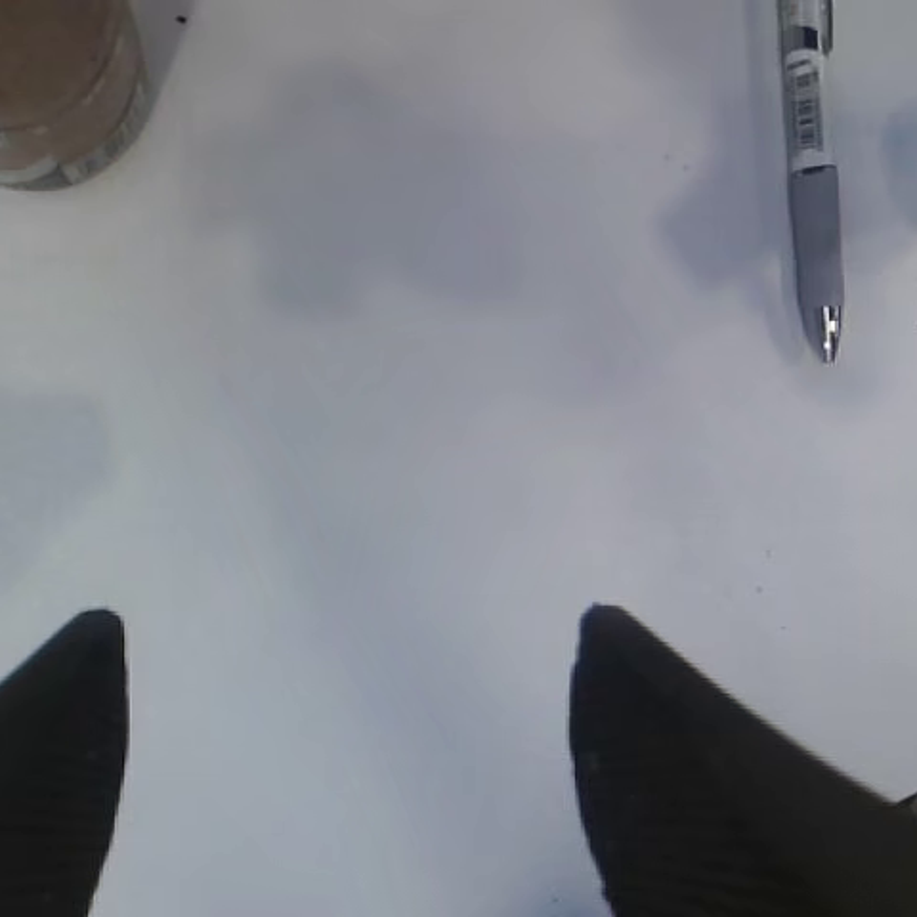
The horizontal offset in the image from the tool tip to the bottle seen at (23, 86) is 0.063m left.
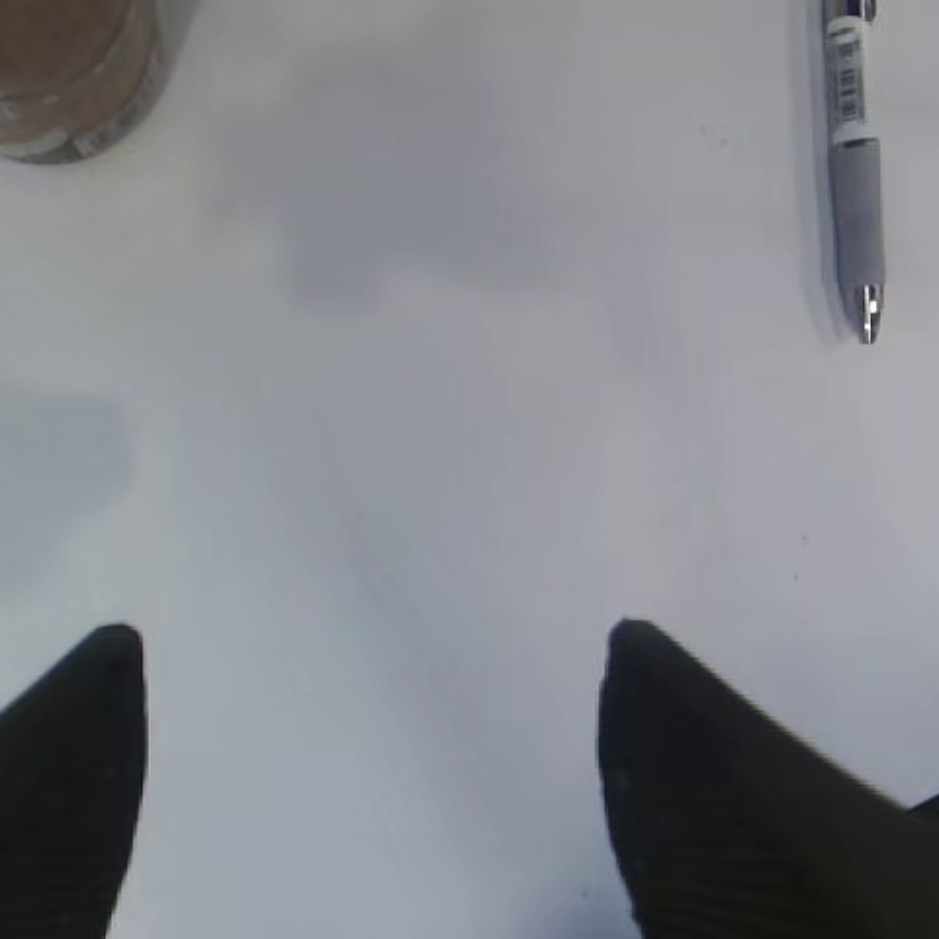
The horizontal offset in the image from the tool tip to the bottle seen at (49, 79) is 0.063m left.
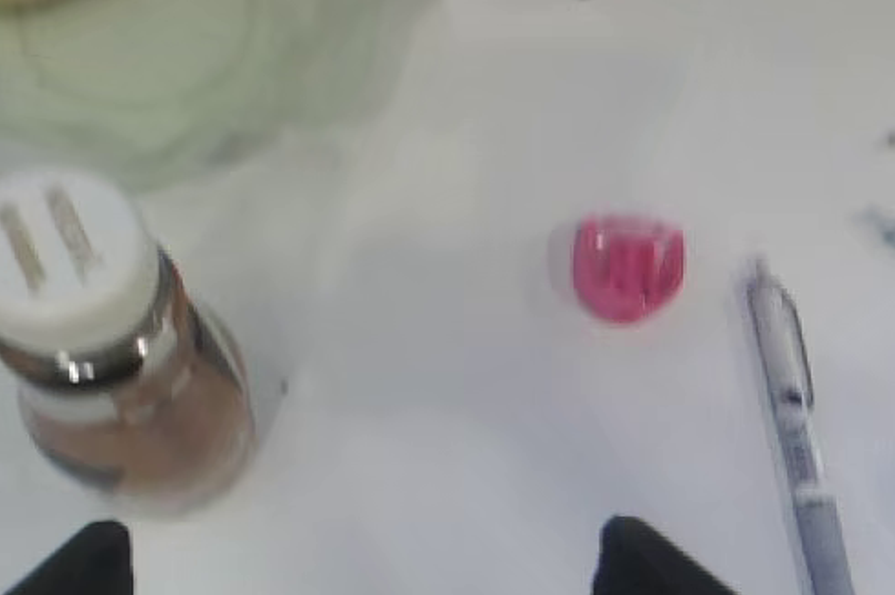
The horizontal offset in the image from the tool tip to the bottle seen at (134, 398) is 0.047m left.
